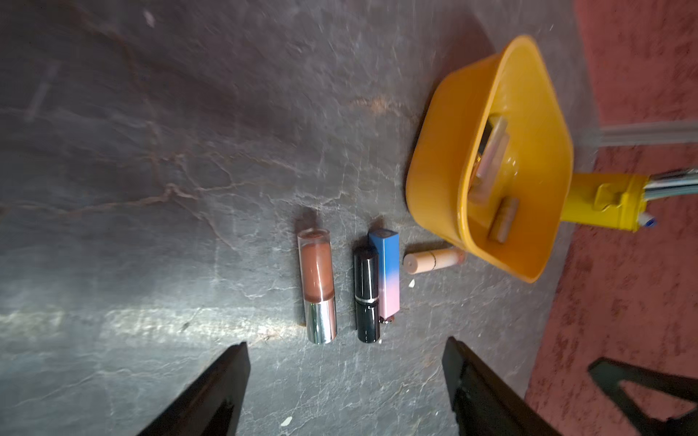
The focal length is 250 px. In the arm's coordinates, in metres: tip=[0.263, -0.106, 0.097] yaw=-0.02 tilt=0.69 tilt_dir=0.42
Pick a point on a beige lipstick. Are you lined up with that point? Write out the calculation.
Beige lipstick: at (431, 261)
Spot straight below the gripper: (268, 275)
Offset right in the image ≈ 0.155 m
Offset up in the image ≈ -0.020 m (measured in the arm's xy plane; from this camera angle, the point appears above the landing spot)
Image right, in the arm's axes = (cos(yaw), sin(yaw)) = (cos(-0.02), sin(-0.02)) = (1.000, -0.020)
Image up, in the arm's axes = (-sin(yaw), cos(yaw)) = (0.020, 1.000)
Move = offset right × image right + offset up × image up = 0.155 × (1.000, -0.020) + (-0.020) × (0.020, 1.000) = (0.155, -0.023) m
New position = tip + move = (0.263, -0.106) + (0.155, -0.023) = (0.418, -0.129) m
Length of the move = √(0.155² + (-0.023)²) = 0.157 m
Lined up (within 0.02 m)? 0.157 ≥ 0.02, so no
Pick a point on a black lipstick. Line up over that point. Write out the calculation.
Black lipstick: at (366, 294)
Spot straight below the gripper: (268, 275)
Offset right in the image ≈ 0.072 m
Offset up in the image ≈ -0.028 m
Image right, in the arm's axes = (cos(yaw), sin(yaw)) = (cos(-0.02), sin(-0.02)) = (1.000, -0.020)
Image up, in the arm's axes = (-sin(yaw), cos(yaw)) = (0.020, 1.000)
Move = offset right × image right + offset up × image up = 0.072 × (1.000, -0.020) + (-0.028) × (0.020, 1.000) = (0.071, -0.029) m
New position = tip + move = (0.263, -0.106) + (0.071, -0.029) = (0.334, -0.135) m
Length of the move = √(0.071² + (-0.029)²) = 0.077 m
Lined up to begin with (within 0.02 m)? 0.077 ≥ 0.02, so no
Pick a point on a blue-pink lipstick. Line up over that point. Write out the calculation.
Blue-pink lipstick: at (387, 272)
Spot straight below the gripper: (268, 275)
Offset right in the image ≈ 0.092 m
Offset up in the image ≈ -0.014 m
Image right, in the arm's axes = (cos(yaw), sin(yaw)) = (cos(-0.02), sin(-0.02)) = (1.000, -0.020)
Image up, in the arm's axes = (-sin(yaw), cos(yaw)) = (0.020, 1.000)
Move = offset right × image right + offset up × image up = 0.092 × (1.000, -0.020) + (-0.014) × (0.020, 1.000) = (0.092, -0.016) m
New position = tip + move = (0.263, -0.106) + (0.092, -0.016) = (0.355, -0.122) m
Length of the move = √(0.092² + (-0.016)²) = 0.093 m
Lined up to begin with (within 0.02 m)? 0.093 ≥ 0.02, so no
